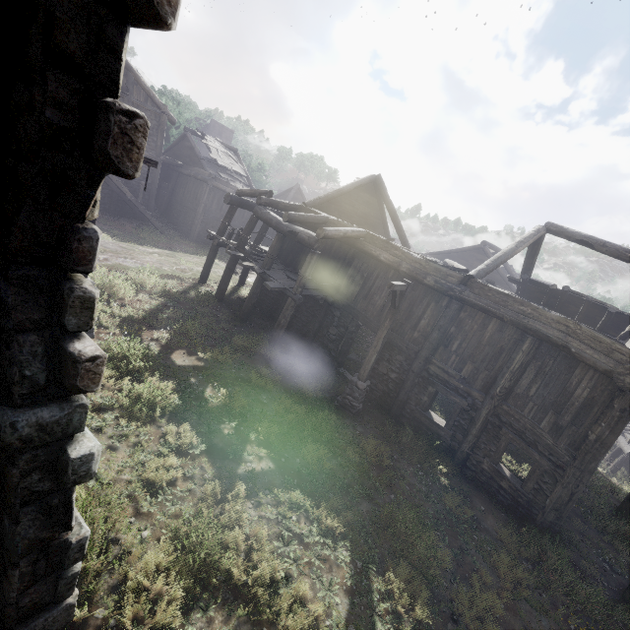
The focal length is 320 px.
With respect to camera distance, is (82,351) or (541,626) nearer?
(82,351)

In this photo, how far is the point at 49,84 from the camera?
1684 millimetres

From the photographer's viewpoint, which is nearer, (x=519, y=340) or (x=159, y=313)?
(x=519, y=340)

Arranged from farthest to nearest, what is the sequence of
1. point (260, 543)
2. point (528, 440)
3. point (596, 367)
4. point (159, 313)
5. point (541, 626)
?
1. point (159, 313)
2. point (528, 440)
3. point (596, 367)
4. point (541, 626)
5. point (260, 543)

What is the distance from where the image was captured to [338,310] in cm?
1368

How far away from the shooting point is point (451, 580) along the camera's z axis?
20.7 ft

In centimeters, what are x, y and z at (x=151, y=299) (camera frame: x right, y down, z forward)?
(-691, -64, 1328)

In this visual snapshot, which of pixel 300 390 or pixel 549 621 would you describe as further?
pixel 300 390

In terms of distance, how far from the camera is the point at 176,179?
1075 inches

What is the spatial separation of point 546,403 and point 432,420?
3.29m

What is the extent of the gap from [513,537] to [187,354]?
34.2 ft

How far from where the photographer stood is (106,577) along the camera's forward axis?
169 inches

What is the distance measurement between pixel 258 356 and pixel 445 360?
672 cm

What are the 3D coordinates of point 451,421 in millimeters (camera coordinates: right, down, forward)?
(4430, 3470, 10234)

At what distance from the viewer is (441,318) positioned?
10.7 meters

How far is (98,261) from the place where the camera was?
13.9 metres

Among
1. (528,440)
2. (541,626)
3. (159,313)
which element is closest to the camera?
(541,626)

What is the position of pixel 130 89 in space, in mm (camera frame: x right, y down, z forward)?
(-11957, -14635, 20406)

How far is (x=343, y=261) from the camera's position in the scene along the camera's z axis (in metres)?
13.7

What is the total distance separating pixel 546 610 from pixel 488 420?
168 inches

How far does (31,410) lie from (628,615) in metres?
11.4

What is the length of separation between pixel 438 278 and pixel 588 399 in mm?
5247

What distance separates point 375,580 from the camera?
5680 mm
